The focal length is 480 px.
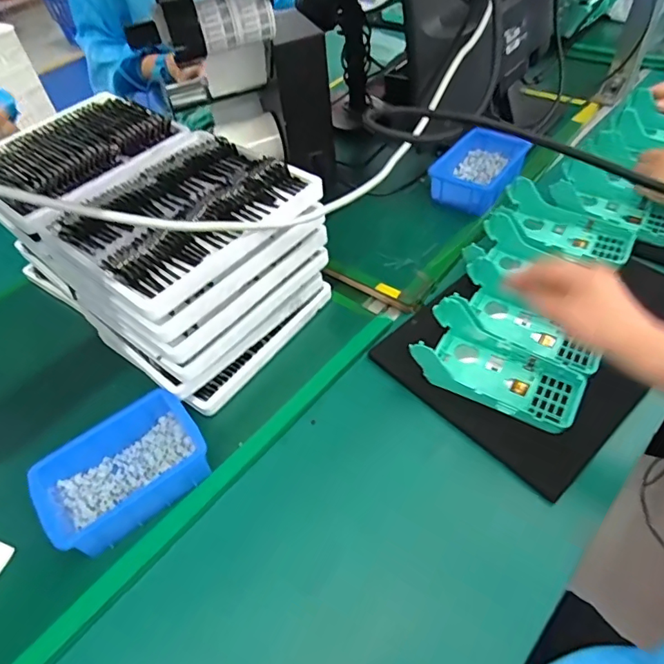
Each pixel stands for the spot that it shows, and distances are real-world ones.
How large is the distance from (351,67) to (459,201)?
332mm

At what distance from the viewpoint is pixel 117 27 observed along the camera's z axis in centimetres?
102.4

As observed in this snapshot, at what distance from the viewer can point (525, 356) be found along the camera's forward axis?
531mm

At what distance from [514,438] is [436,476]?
91 millimetres

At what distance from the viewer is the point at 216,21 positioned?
53.6cm

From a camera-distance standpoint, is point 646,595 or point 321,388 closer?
point 321,388

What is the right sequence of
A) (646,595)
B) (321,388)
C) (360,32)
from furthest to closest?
(646,595), (360,32), (321,388)

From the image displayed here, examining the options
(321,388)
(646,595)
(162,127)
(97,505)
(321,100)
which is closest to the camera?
(97,505)

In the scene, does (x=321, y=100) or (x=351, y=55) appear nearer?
(x=321, y=100)

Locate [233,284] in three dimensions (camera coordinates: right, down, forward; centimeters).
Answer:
(-9.4, -4.5, 46.1)

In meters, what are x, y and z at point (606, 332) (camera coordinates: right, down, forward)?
(0.233, 0.001, 0.412)

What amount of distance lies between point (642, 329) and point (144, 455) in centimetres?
47.3

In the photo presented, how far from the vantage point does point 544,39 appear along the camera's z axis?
805mm

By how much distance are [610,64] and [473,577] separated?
1.02 m

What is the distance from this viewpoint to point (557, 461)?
464 millimetres

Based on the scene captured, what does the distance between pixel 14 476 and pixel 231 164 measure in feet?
1.36

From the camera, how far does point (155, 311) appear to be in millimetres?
409

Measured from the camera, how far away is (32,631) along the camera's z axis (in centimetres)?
41.2

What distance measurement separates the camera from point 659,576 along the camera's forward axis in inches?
42.20

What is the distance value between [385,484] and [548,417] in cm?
18.3

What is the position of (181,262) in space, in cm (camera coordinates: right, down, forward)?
(-13.7, -6.3, 43.7)

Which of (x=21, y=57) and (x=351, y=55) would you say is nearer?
(x=351, y=55)

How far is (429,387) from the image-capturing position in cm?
53.3
